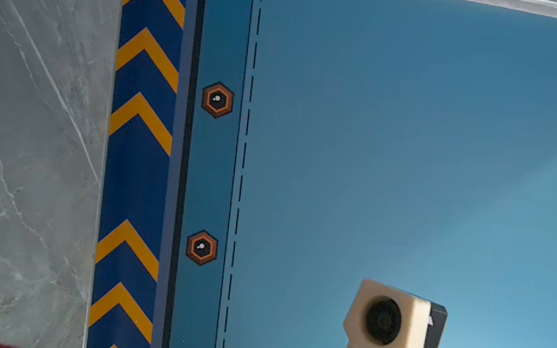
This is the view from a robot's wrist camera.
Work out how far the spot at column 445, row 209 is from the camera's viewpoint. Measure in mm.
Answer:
624mm
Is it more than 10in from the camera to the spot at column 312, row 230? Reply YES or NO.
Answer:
YES
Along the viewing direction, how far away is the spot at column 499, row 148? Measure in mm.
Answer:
626mm
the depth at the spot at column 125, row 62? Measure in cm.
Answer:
67.1cm
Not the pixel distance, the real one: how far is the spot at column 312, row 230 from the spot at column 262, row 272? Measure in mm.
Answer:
92mm
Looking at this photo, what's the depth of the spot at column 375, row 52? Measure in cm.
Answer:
65.1cm
